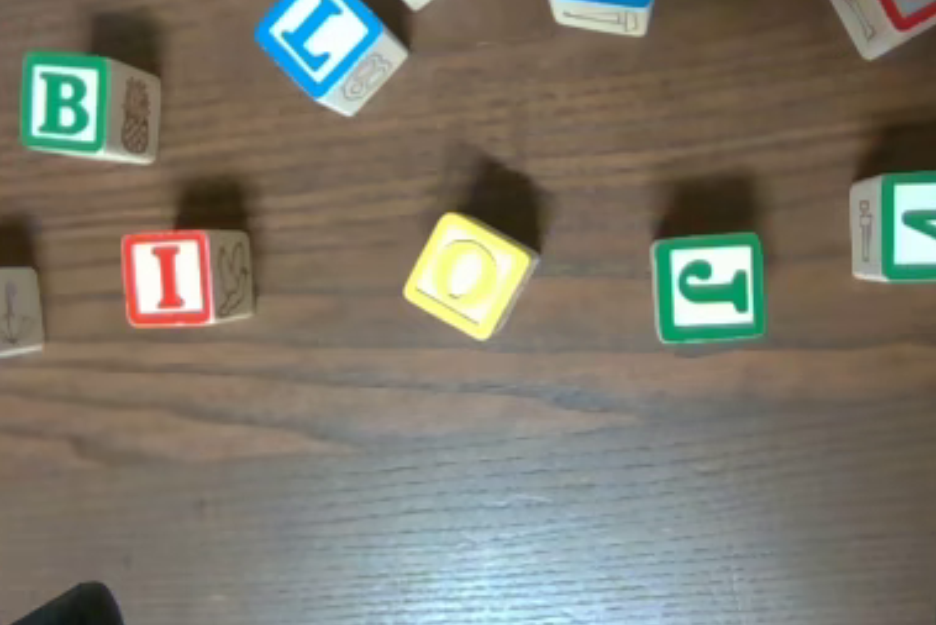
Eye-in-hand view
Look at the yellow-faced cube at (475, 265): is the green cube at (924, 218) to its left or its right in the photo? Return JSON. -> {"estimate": "right"}
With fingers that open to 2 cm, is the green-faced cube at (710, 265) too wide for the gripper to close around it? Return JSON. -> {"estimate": true}
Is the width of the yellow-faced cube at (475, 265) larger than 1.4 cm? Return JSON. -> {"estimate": true}
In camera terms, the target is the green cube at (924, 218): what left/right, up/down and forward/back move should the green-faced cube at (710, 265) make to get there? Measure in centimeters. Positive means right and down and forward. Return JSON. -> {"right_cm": 6, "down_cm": -1, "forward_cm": -1}
